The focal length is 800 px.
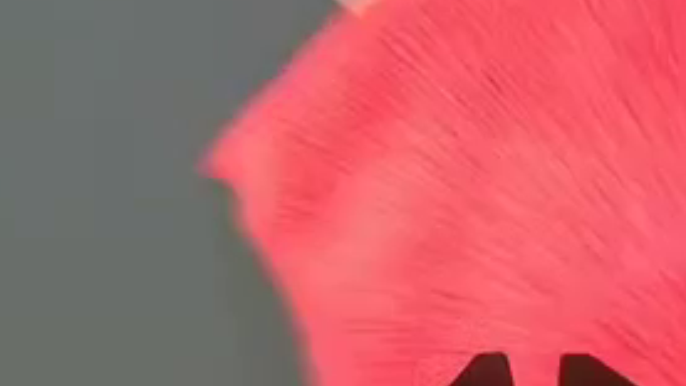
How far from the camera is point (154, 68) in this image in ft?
0.769

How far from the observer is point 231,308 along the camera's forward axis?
0.723 feet

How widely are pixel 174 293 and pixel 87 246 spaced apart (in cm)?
3.3

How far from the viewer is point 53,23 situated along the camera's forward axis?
25.2cm

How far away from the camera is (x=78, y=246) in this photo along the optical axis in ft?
0.807

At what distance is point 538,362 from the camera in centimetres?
16.0

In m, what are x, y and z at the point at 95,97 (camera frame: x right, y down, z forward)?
(-0.070, -0.027, 0.244)

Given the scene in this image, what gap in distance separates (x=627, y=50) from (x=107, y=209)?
0.152m

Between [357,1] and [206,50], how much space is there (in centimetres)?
4.6

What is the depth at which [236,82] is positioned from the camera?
0.222 metres

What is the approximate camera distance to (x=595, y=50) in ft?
0.537

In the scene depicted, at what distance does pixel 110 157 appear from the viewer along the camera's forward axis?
0.241 metres

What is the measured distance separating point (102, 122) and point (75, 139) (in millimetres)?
11

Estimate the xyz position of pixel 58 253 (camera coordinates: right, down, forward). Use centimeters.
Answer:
(-8.3, 1.8, 24.9)

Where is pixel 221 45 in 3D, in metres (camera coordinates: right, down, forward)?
(-0.031, -0.039, 0.224)

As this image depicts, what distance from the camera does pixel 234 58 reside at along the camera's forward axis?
222 millimetres
